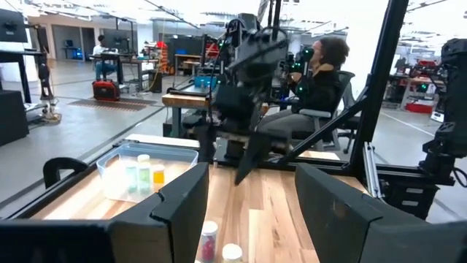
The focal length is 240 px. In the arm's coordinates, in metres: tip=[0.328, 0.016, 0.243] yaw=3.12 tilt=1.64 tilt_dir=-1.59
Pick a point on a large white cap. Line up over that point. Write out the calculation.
Large white cap: at (230, 250)
Where the gripper would land: below the picture
Gap right in the picture ≈ -0.004 m
Gap up in the picture ≈ 0.168 m
Picture right, in the arm's axes = (cos(yaw), sin(yaw)) = (cos(3.12), sin(3.12)) = (-1.000, 0.022)
Picture up, in the arm's axes = (-sin(yaw), cos(yaw)) = (-0.022, -1.000)
Move = gap right × picture right + gap up × picture up = -0.004 × (-1.000, 0.022) + 0.168 × (-0.022, -1.000) = (0.000, -0.168) m
Goal = tip + move = (0.328, 0.016) + (0.000, -0.168) = (0.328, -0.152) m
Length of the move = √(0.000² + (-0.168)²) = 0.168 m
Already lined up (within 0.02 m)? 0.168 ≥ 0.02, so no
